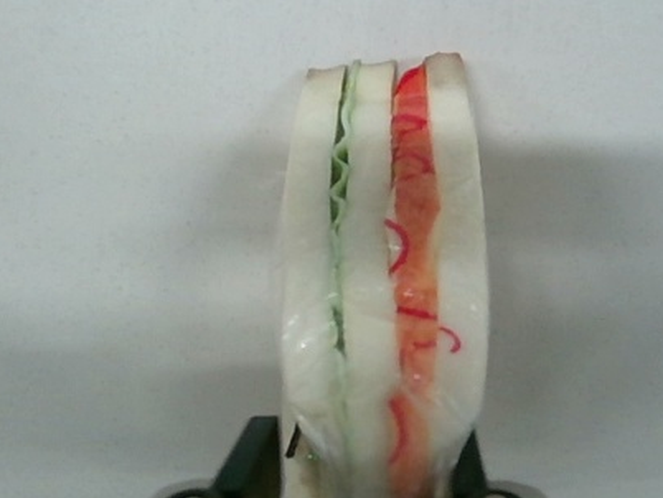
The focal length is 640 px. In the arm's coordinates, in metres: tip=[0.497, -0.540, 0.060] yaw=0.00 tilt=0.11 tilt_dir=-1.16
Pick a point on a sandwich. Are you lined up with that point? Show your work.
Sandwich: pixel (383, 335)
Going straight down, the gripper lands at: (364, 449)
Error right in the picture ≈ 0.005 m
Error up in the picture ≈ 0.041 m
Picture right, in the arm's axes = (cos(yaw), sin(yaw)) = (cos(0.00), sin(0.00)) = (1.000, 0.000)
Picture up, in the arm's axes = (-sin(yaw), cos(yaw)) = (0.000, 1.000)
Move = error right × picture right + error up × picture up = 0.005 × (1.000, 0.000) + 0.041 × (0.000, 1.000) = (0.005, 0.041) m
New position = tip + move = (0.497, -0.540) + (0.005, 0.041) = (0.502, -0.499) m
Length of the move = √(0.005² + 0.041²) = 0.041 m
Lined up (within 0.02 m)? 0.041 ≥ 0.02, so no
